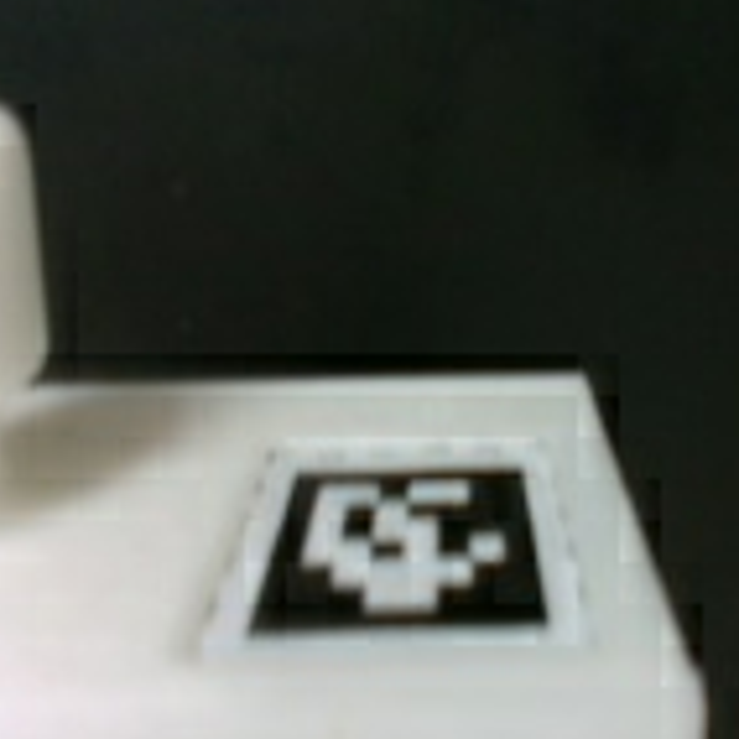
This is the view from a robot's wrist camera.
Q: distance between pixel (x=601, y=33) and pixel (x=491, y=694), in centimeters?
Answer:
around 9.3 cm
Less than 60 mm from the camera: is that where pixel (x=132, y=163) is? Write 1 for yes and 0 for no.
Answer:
0
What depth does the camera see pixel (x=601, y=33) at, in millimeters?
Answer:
around 126 mm
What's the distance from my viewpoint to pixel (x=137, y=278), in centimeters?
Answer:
around 13.9 cm
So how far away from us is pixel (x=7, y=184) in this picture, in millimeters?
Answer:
around 64 mm
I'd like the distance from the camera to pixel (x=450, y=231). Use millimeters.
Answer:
around 133 mm
